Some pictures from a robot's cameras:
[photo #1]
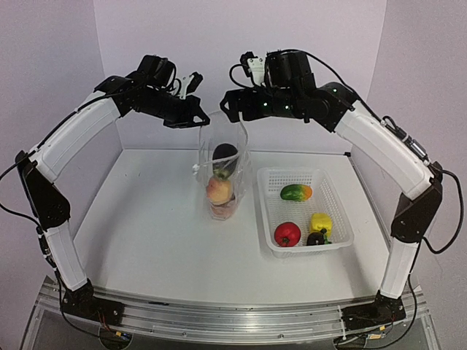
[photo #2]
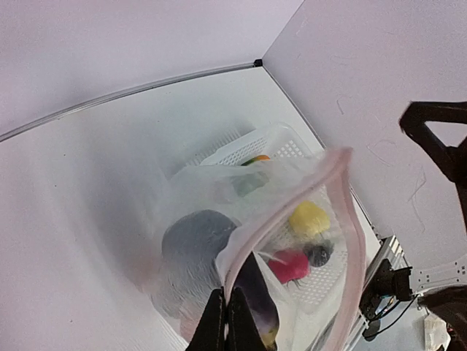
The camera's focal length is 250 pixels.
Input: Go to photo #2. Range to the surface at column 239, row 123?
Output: roughly 24.5 inches
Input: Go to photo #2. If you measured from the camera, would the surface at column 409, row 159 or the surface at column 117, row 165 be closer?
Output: the surface at column 117, row 165
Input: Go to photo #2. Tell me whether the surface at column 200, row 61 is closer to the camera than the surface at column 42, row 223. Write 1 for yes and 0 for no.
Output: 0
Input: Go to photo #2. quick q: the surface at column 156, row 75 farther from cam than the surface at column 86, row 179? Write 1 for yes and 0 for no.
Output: 1
